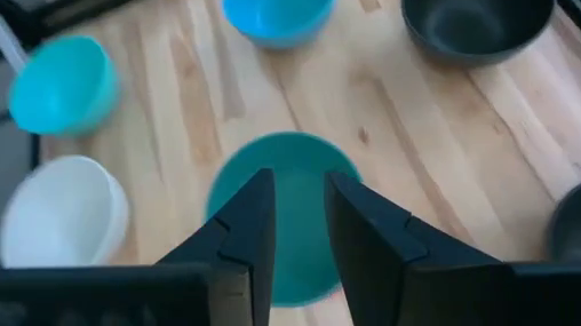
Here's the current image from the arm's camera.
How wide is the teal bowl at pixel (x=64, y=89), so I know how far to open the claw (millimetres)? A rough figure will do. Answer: It measures about 147 mm.
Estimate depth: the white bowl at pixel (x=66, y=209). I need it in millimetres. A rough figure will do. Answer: It's about 482 mm away.
